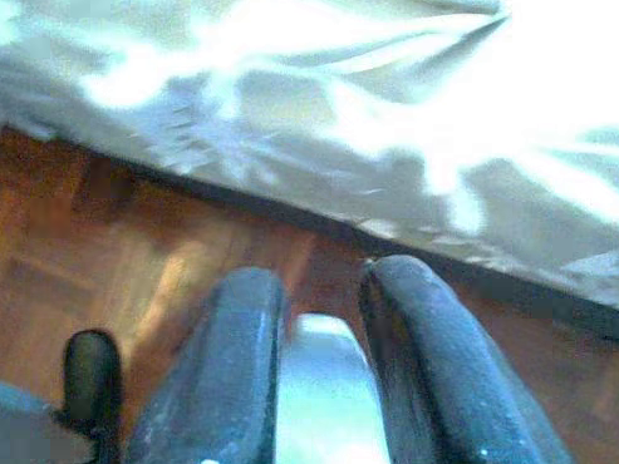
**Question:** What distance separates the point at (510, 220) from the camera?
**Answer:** Roughly 30.1 cm.

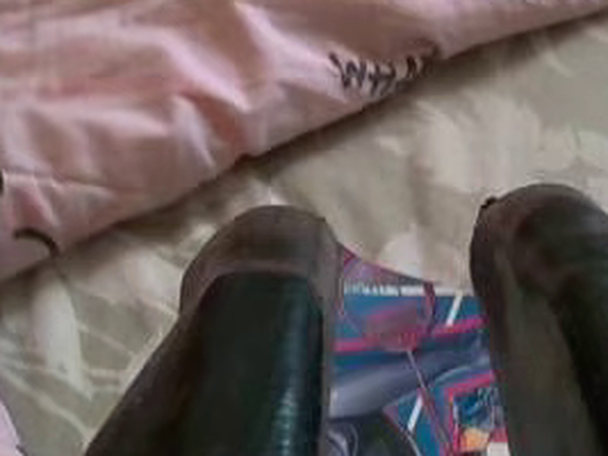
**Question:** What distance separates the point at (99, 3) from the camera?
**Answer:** Roughly 48.8 cm.

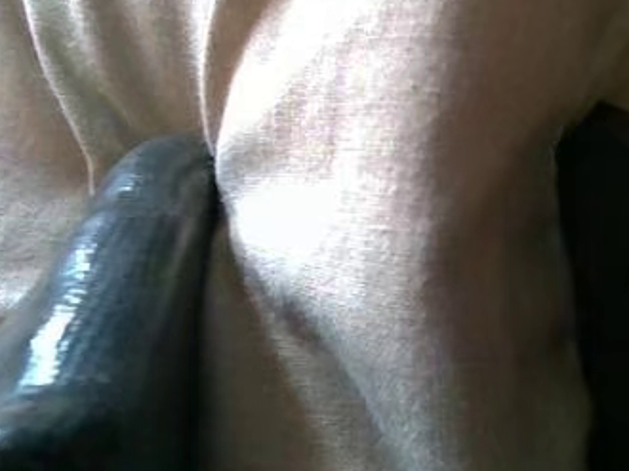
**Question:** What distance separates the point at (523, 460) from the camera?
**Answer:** Roughly 6.3 cm.

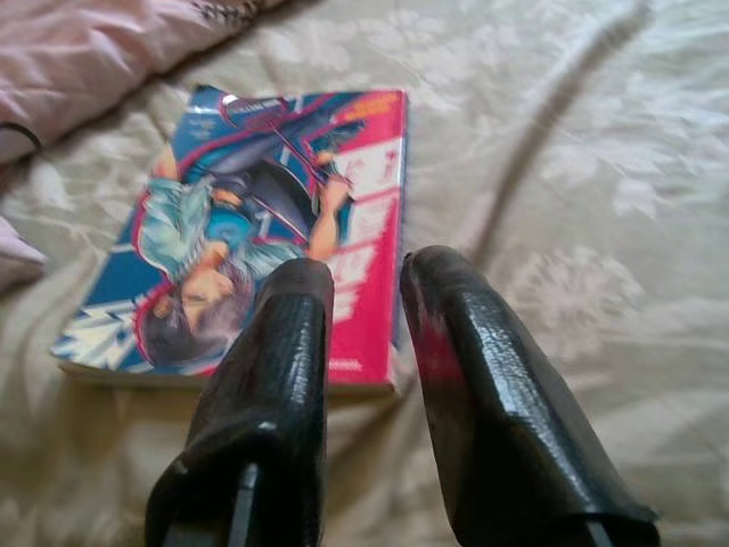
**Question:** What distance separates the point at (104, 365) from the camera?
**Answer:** Roughly 19.3 cm.

